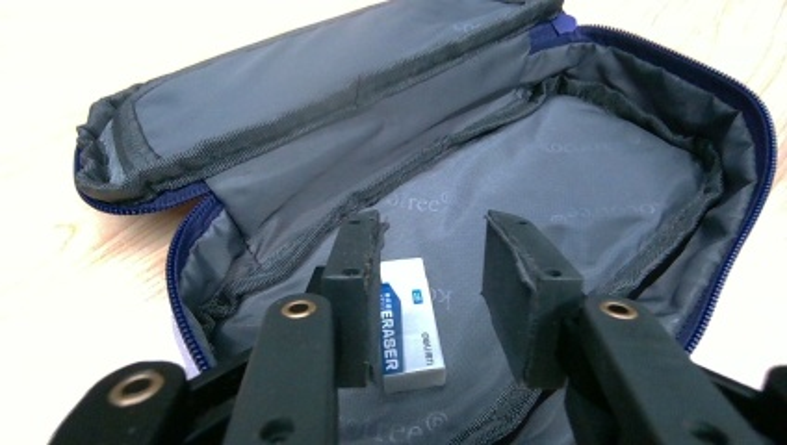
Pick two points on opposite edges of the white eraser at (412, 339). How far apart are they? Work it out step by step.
True size ~ 4.2 cm
Edge pixels: (408, 258), (415, 388)
Apparent size = sqrt((415 - 408)**2 + (388 - 258)**2) = 130 px
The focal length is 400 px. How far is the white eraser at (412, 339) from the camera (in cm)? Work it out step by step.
Distance = focal length * true size / apparent size = 400 * 4.2 / 130 = 12.9 cm
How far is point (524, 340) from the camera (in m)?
0.080
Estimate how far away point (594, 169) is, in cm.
17.7
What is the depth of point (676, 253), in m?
0.144
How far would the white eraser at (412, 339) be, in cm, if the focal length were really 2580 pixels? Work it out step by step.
Distance = focal length * true size / apparent size = 2580 * 4.2 / 130 = 83.4 cm
